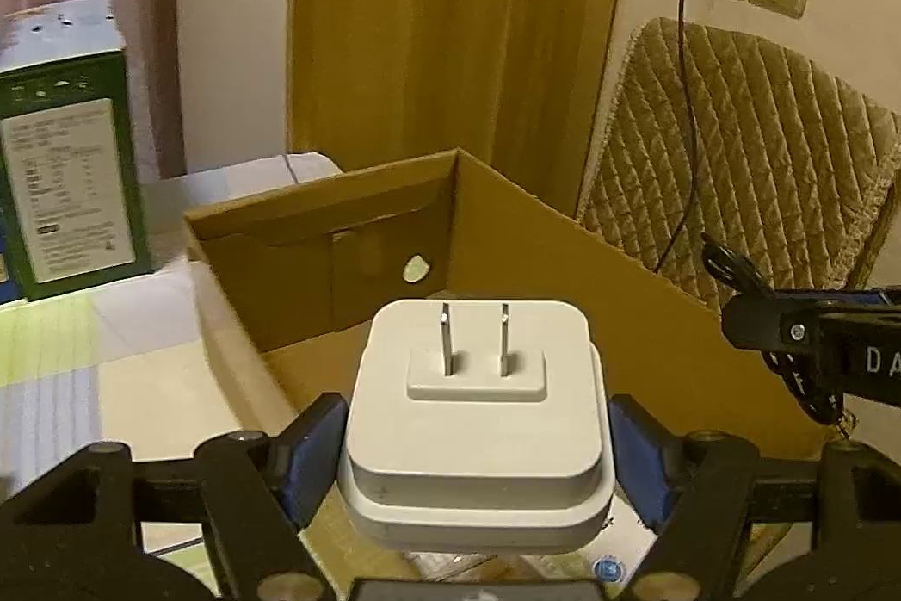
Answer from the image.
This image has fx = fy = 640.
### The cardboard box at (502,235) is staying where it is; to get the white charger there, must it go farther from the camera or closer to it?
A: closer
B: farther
B

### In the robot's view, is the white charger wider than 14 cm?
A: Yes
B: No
B

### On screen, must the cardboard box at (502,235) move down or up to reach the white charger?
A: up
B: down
B

